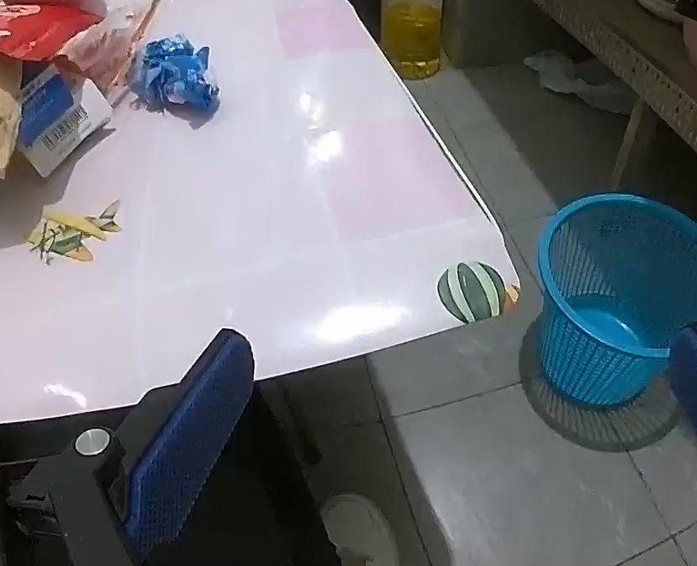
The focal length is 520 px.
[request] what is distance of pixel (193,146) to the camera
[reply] 11.9 inches
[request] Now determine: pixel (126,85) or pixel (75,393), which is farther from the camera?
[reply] Pixel (126,85)
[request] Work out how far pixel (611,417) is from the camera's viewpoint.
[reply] 25.5 inches
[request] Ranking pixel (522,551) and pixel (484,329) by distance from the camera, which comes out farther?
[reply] Pixel (484,329)
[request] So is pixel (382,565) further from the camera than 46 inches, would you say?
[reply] No
